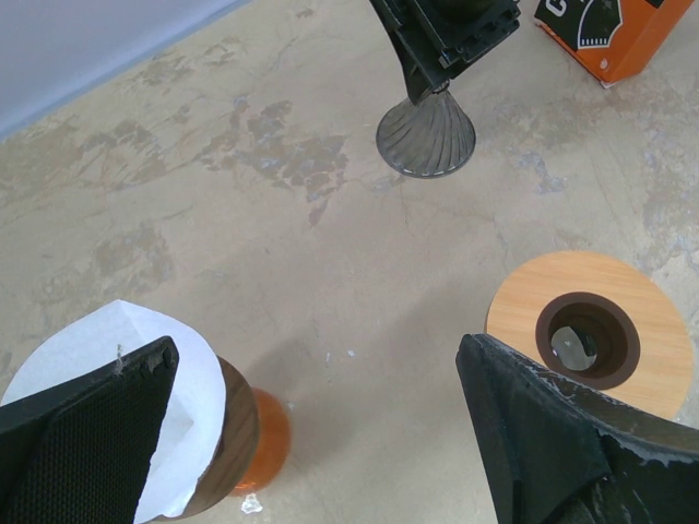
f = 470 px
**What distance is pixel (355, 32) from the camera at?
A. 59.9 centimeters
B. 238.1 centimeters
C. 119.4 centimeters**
A.

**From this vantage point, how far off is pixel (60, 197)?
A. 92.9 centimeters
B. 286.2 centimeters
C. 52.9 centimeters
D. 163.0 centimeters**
C.

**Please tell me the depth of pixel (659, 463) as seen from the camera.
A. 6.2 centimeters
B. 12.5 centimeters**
A.

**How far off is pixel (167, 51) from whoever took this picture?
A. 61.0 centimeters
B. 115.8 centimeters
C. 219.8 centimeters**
A.

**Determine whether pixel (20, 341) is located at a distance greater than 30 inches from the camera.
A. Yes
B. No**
B.

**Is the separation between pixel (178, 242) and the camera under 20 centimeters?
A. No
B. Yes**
A.

